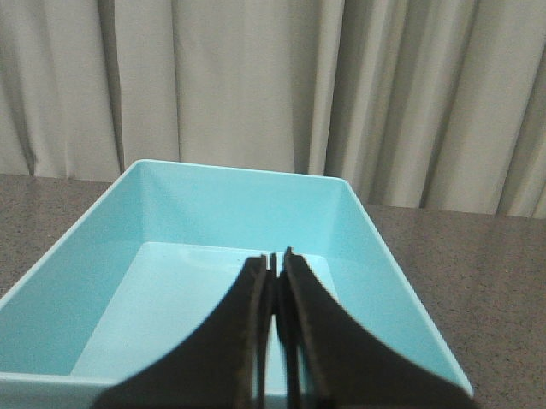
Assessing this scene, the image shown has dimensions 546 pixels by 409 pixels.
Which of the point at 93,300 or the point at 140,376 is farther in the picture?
the point at 93,300

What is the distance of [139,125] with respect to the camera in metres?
0.632

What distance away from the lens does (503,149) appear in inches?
26.79

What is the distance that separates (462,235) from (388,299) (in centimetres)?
38.5

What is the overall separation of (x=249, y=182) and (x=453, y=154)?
15.72 inches

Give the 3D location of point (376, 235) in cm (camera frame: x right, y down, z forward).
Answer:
(8.6, 2.6, 35.2)

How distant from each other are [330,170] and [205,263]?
0.325 meters

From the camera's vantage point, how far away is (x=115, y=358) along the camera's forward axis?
33.3 centimetres

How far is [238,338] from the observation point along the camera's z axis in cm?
7.6

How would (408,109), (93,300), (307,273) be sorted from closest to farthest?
(307,273), (93,300), (408,109)

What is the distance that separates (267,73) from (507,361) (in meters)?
0.466

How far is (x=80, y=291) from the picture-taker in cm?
32.5

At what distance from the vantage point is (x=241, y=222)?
0.500 metres

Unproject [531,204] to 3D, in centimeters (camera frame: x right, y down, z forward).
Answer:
(44.8, 0.0, 73.3)

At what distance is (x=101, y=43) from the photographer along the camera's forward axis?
59.0 centimetres

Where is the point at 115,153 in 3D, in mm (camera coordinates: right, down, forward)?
(-246, -80, 658)

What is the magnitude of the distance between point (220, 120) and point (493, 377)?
0.487 metres

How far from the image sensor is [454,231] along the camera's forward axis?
64.1cm

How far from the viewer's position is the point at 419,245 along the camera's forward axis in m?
0.586

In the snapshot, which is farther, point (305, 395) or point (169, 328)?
point (169, 328)

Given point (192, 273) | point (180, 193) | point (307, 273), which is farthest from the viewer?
point (180, 193)

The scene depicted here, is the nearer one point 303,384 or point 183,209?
point 303,384

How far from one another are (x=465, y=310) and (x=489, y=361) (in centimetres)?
7.6
